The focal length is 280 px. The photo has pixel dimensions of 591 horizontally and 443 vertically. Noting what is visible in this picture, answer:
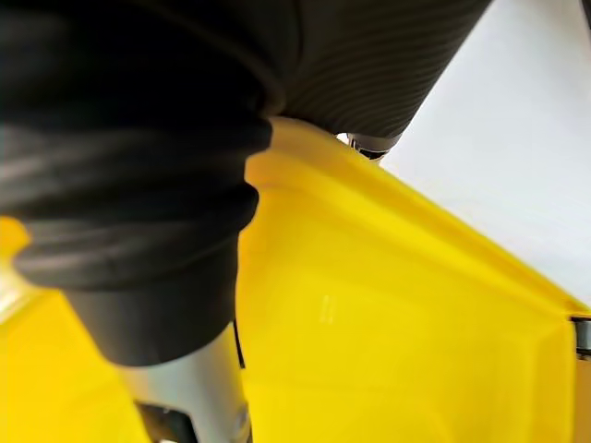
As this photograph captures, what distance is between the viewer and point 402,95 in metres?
0.073

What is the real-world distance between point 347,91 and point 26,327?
0.177 metres

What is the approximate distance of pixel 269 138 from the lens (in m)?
0.061

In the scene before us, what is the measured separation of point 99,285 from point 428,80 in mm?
88

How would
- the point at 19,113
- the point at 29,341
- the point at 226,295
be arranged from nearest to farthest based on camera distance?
the point at 19,113, the point at 226,295, the point at 29,341

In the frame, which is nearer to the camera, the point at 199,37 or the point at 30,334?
the point at 199,37

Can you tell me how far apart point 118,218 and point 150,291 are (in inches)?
0.59

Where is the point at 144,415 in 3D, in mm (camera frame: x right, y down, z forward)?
(-37, 48, 72)

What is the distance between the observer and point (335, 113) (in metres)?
0.076

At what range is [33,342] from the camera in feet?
0.438

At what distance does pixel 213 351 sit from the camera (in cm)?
6.6

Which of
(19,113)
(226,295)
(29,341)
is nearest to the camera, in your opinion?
(19,113)

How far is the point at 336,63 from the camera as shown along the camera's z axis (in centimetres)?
6.0

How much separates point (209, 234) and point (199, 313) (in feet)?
0.059

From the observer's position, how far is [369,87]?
0.068 metres

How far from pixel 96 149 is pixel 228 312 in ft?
0.143

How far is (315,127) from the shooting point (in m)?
0.080

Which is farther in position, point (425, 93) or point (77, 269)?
point (425, 93)

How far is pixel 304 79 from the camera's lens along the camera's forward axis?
64 millimetres

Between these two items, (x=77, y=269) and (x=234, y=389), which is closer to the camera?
(x=77, y=269)

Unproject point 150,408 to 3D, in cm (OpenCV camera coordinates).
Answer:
(-3.4, 4.4, 6.9)

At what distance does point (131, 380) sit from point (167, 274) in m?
0.033

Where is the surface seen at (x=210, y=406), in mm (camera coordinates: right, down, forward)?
(-20, 44, 69)
